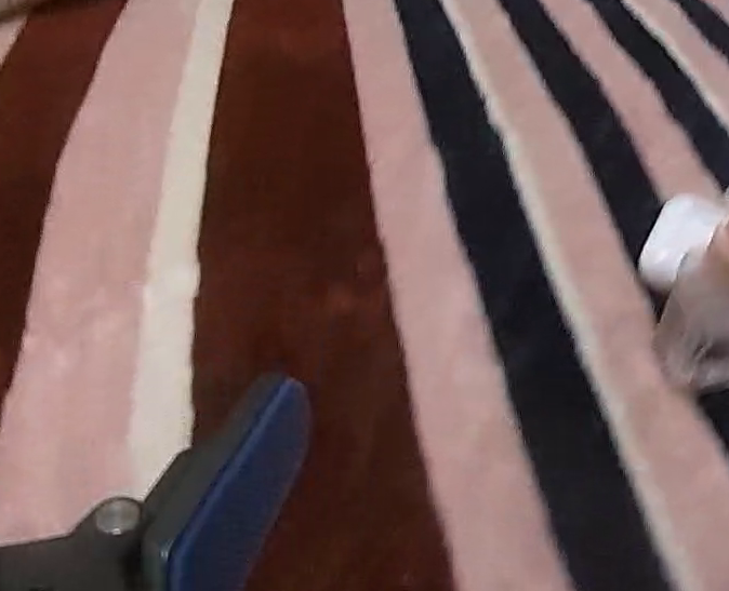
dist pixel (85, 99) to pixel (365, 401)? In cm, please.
around 23.0 cm
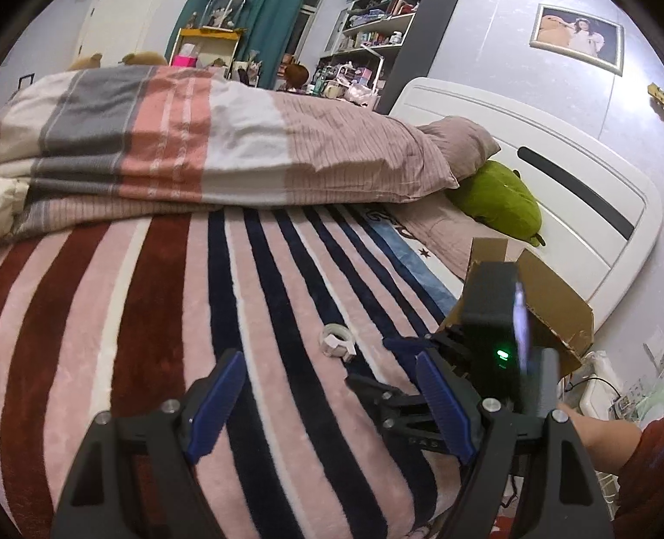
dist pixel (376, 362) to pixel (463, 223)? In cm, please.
around 53.5 cm
